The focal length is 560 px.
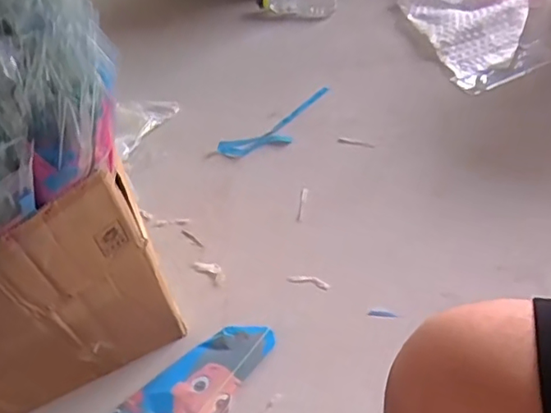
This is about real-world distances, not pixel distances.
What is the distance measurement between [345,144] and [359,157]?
0.153ft

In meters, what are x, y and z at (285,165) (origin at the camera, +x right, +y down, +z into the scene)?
(0.023, -0.095, 1.301)

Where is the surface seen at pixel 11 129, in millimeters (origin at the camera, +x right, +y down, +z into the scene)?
(-267, -78, 567)

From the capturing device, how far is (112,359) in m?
0.996

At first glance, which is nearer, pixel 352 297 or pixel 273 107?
pixel 352 297

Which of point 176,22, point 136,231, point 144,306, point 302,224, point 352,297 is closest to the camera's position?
point 136,231

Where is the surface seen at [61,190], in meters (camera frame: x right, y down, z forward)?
(-0.250, -0.018, 0.652)

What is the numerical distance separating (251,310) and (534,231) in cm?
71.1

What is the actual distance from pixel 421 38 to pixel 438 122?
330mm

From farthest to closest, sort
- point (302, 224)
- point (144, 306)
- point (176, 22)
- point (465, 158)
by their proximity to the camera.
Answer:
point (176, 22) → point (465, 158) → point (302, 224) → point (144, 306)

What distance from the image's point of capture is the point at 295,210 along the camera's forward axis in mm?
1222

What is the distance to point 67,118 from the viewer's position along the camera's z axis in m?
0.575

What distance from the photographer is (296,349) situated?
1.040m

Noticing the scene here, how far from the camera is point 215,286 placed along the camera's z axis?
3.741 feet

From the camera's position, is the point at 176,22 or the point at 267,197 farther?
the point at 176,22

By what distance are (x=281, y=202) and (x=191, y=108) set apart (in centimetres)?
42.8

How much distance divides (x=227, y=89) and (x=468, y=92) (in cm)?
62.3

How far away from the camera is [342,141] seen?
53.56 inches

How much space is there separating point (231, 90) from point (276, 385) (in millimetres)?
817

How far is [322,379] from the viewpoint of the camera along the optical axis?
1.017m

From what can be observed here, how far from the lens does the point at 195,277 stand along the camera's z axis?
1151mm

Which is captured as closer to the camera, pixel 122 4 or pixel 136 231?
pixel 136 231

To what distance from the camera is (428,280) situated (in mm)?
1128
